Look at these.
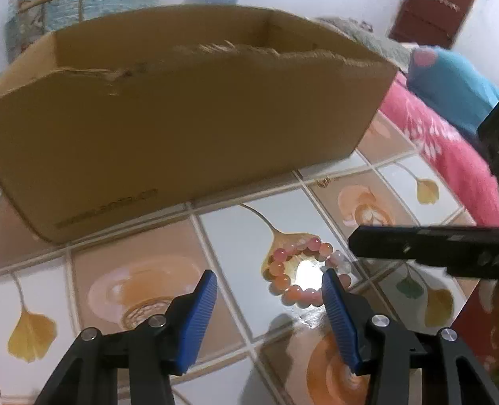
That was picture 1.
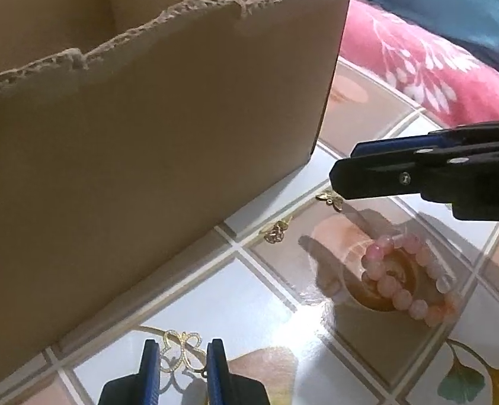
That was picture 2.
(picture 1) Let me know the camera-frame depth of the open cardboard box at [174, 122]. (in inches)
4.6
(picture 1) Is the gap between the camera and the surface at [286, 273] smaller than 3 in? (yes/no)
no
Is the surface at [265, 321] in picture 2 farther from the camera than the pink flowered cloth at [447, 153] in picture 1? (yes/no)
no
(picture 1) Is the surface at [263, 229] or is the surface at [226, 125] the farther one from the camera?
surface at [263, 229]
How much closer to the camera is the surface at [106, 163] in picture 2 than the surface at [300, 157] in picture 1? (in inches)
4.1
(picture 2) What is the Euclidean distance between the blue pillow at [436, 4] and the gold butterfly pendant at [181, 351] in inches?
20.0
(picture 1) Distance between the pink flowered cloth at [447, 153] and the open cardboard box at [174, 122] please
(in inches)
15.4
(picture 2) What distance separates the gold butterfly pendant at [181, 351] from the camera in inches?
5.2
